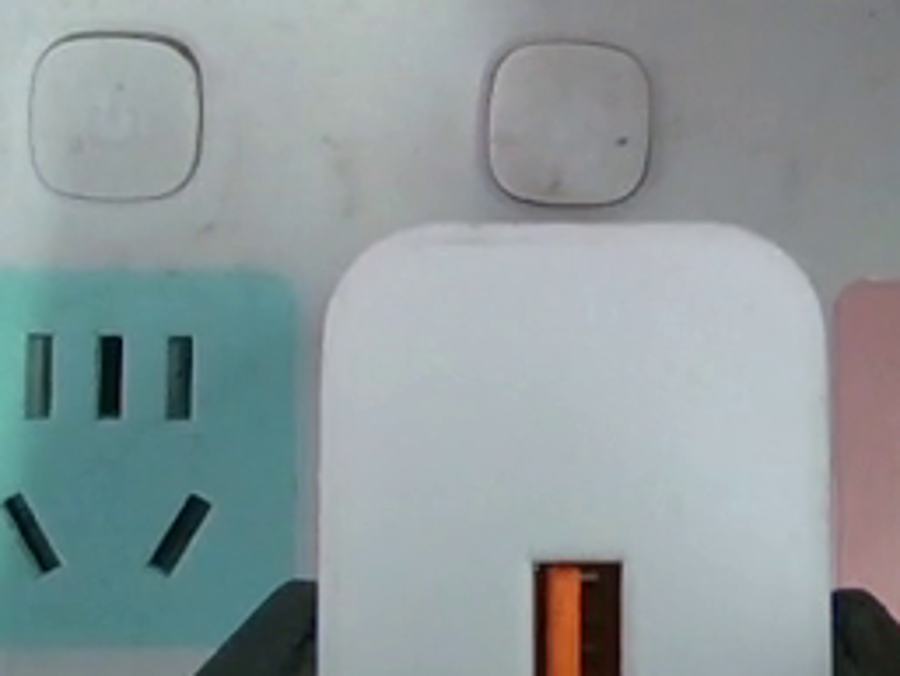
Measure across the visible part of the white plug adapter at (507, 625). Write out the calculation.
True size ≈ 2.8 cm
Endpoints: (320, 625), (828, 625)
Apparent size = 828 - 320 = 508 px
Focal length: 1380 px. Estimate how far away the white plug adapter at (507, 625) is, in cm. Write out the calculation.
Distance from the camera = focal length × true size / apparent size = 1380 × 2.8 / 508 = 7.6 cm
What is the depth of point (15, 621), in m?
0.12
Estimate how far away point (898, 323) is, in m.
0.13
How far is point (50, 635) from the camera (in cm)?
12.3
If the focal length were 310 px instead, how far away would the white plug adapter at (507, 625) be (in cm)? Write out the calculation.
Distance from the camera = focal length × true size / apparent size = 310 × 2.8 / 508 = 1.7 cm
